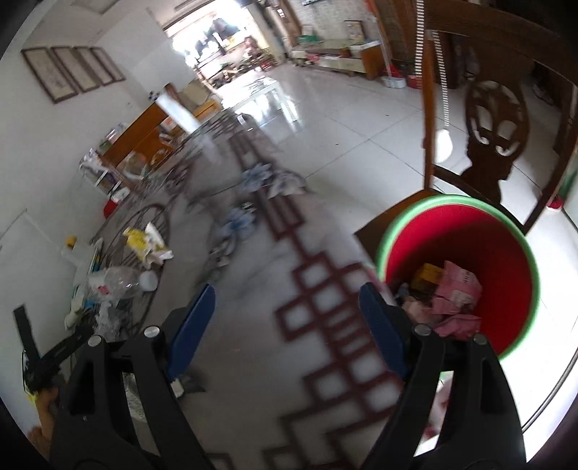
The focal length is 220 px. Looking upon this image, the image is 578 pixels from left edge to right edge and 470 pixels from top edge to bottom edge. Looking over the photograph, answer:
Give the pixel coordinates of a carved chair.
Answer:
(495, 118)

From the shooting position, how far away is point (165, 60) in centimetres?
232.9

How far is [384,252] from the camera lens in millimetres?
256

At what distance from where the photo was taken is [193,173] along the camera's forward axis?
1.561ft

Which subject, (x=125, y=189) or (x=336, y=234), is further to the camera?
(x=125, y=189)

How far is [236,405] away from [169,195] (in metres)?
0.462

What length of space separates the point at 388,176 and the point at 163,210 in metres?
1.129

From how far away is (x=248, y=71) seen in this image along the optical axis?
3967 millimetres

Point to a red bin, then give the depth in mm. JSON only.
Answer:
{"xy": [466, 231], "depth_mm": 269}

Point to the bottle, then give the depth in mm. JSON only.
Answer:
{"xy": [115, 282], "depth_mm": 275}

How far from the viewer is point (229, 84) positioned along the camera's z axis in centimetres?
387.6

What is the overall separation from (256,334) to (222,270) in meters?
0.100

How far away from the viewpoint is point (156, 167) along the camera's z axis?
68.2 cm

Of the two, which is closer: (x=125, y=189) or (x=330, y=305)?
(x=330, y=305)

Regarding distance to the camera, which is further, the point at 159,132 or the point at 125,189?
the point at 125,189

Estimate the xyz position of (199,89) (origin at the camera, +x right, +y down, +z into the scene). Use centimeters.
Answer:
(-127.7, -199.9, 261.6)

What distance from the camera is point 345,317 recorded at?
0.172 m

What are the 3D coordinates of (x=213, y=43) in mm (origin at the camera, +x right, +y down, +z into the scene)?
(-1582, -3953, 3367)

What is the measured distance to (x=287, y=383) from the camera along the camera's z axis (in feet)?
0.522

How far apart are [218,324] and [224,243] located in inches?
4.38
